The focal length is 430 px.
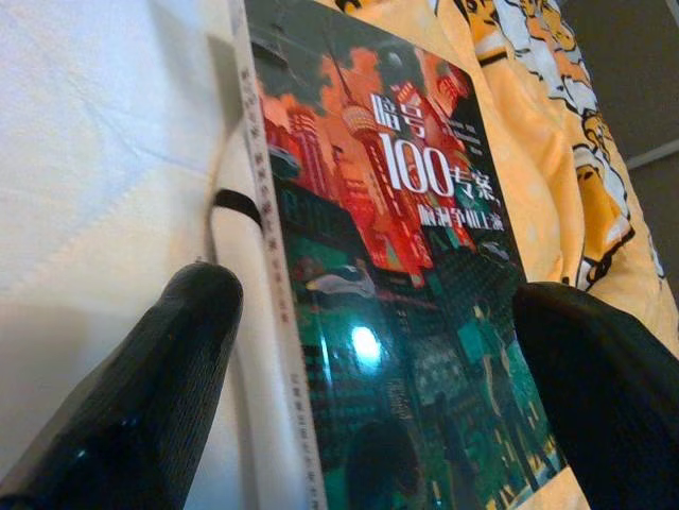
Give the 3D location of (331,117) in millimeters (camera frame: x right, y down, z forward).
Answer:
(-4, -49, 153)

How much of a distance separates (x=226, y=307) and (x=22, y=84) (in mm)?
88

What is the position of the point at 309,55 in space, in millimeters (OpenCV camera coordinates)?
(-12, -72, 155)

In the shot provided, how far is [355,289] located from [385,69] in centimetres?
10.1

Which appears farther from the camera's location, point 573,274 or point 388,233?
point 573,274

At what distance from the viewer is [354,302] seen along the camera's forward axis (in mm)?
136

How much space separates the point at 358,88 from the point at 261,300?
0.093 m

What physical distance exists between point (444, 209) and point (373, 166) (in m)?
0.041

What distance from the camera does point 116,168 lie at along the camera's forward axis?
0.409 ft

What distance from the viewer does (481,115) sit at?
0.227 meters

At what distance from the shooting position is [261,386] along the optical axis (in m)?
0.121

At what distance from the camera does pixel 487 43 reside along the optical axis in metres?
0.342

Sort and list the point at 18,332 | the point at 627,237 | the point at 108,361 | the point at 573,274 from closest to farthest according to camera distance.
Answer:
the point at 108,361 < the point at 18,332 < the point at 573,274 < the point at 627,237

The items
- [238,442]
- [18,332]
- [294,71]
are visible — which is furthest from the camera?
[294,71]

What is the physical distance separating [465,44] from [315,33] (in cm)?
20.0

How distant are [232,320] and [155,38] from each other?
0.365 feet

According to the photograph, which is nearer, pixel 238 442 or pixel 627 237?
pixel 238 442

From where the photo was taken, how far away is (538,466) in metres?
0.173

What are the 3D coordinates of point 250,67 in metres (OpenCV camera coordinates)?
(-0.030, -0.060, 0.138)

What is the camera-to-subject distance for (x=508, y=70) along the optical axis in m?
0.344

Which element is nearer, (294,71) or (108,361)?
(108,361)

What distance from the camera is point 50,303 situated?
10.5 centimetres

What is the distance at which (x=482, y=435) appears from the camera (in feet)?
0.516
